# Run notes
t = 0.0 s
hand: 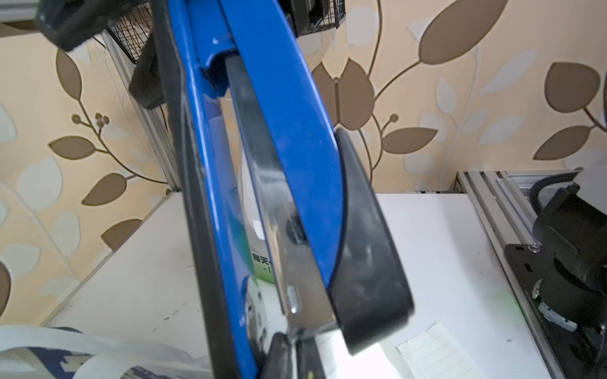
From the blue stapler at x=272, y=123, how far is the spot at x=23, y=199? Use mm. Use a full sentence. The spot at x=23, y=199 lies at a distance from the blue stapler at x=272, y=123 of about 578 mm.
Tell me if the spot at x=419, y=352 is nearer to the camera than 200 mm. no
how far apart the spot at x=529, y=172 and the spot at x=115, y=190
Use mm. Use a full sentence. The vector from the spot at x=529, y=172 to the spot at x=115, y=190 has a length of 884 mm.
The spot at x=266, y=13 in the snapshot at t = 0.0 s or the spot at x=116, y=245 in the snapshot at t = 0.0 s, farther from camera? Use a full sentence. Between the spot at x=266, y=13 in the snapshot at t = 0.0 s and the spot at x=116, y=245 in the snapshot at t = 0.0 s, the object deeper in the scene is the spot at x=116, y=245 in the snapshot at t = 0.0 s.
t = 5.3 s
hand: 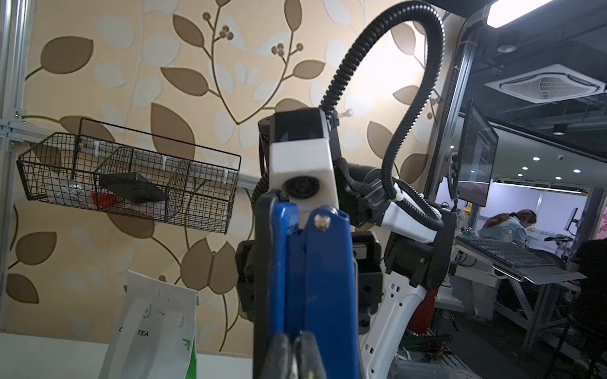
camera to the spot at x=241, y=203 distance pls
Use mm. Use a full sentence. Measured from the camera, the spot at x=241, y=203 is 694 mm away.
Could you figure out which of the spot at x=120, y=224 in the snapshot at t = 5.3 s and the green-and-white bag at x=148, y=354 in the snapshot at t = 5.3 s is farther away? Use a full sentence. Out of the spot at x=120, y=224 in the snapshot at t = 5.3 s and the green-and-white bag at x=148, y=354 in the snapshot at t = 5.3 s, the one further from the camera is the spot at x=120, y=224 in the snapshot at t = 5.3 s.
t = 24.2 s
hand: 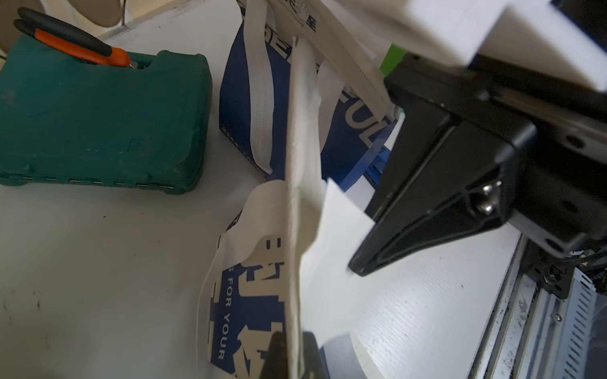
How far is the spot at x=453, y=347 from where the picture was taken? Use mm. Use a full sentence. From the lens, the spot at x=453, y=347 is about 346 mm away.
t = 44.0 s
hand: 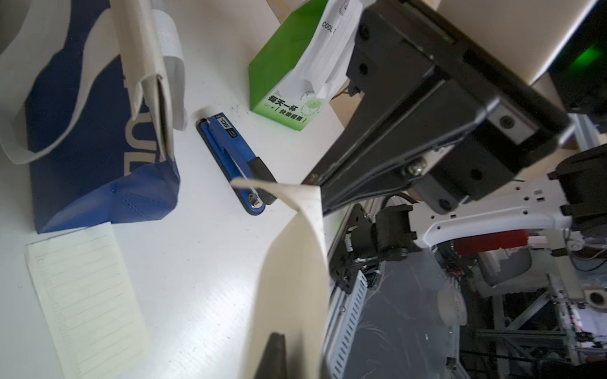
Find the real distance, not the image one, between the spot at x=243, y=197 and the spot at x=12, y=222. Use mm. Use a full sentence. The vector from the spot at x=243, y=197 to the spot at x=12, y=222 has a length of 246 mm.
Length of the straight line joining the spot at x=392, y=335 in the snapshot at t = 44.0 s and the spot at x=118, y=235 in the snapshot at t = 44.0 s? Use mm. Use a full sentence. The real-world distance between the spot at x=392, y=335 in the snapshot at t = 44.0 s and the spot at x=118, y=235 in the snapshot at t = 44.0 s is approximately 560 mm.
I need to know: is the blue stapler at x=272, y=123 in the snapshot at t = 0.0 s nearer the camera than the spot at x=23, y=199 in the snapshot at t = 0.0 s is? yes
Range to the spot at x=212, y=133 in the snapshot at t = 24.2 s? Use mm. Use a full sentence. The range from the camera to the spot at x=212, y=133 in the snapshot at t = 24.2 s is 394 mm.
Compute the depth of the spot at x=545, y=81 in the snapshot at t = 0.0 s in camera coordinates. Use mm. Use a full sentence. The image puts the spot at x=545, y=81 in the snapshot at t = 0.0 s at a depth of 488 mm.
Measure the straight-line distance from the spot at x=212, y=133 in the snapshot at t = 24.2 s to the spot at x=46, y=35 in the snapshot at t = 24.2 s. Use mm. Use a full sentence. The spot at x=212, y=133 in the snapshot at t = 24.2 s and the spot at x=46, y=35 in the snapshot at t = 24.2 s are 207 mm apart.
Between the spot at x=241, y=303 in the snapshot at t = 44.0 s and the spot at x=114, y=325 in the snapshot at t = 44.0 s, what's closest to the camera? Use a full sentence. Of the spot at x=241, y=303 in the snapshot at t = 44.0 s and the spot at x=114, y=325 in the snapshot at t = 44.0 s, the shallower in depth is the spot at x=114, y=325 in the snapshot at t = 44.0 s.
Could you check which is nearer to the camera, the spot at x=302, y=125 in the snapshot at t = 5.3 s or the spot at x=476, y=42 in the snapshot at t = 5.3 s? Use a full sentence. Measured from the camera, the closer of the spot at x=302, y=125 in the snapshot at t = 5.3 s and the spot at x=476, y=42 in the snapshot at t = 5.3 s is the spot at x=302, y=125 in the snapshot at t = 5.3 s.
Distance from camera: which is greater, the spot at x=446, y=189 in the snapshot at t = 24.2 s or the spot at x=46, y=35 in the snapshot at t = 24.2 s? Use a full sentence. Of the spot at x=446, y=189 in the snapshot at t = 24.2 s and the spot at x=46, y=35 in the snapshot at t = 24.2 s, the one farther from the camera is the spot at x=46, y=35 in the snapshot at t = 24.2 s.
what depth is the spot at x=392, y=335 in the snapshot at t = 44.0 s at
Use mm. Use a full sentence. The spot at x=392, y=335 in the snapshot at t = 44.0 s lies at roughly 587 mm from the camera.
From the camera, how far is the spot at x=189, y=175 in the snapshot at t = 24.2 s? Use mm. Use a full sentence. The depth of the spot at x=189, y=175 in the snapshot at t = 24.2 s is 316 mm.
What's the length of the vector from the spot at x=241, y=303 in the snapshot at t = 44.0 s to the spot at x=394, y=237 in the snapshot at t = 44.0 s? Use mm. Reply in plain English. Straight-line distance, the spot at x=241, y=303 in the snapshot at t = 44.0 s to the spot at x=394, y=237 in the snapshot at t = 44.0 s: 286 mm.
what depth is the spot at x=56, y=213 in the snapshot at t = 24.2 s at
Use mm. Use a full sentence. Relative to the camera, the spot at x=56, y=213 in the snapshot at t = 24.2 s sits at a depth of 306 mm.
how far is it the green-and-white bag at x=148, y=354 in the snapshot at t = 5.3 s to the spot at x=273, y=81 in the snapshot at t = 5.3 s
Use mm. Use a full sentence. A straight line from the green-and-white bag at x=148, y=354 in the snapshot at t = 5.3 s to the spot at x=273, y=81 in the snapshot at t = 5.3 s would be 578 mm long.
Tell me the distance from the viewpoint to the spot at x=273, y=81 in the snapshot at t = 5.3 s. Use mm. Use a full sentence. The image puts the spot at x=273, y=81 in the snapshot at t = 5.3 s at a depth of 668 mm.
